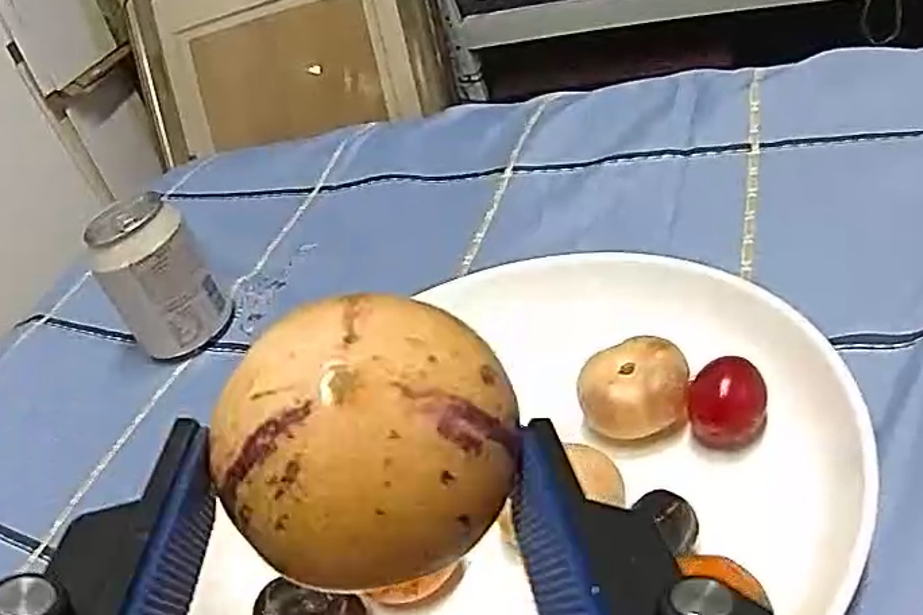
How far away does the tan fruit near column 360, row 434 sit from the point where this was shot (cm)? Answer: 10.2 centimetres
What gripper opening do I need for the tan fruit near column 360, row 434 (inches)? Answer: 1.6 inches
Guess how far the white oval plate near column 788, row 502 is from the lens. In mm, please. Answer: 251 millimetres
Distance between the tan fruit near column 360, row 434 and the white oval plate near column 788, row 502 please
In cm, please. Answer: 22.2 centimetres
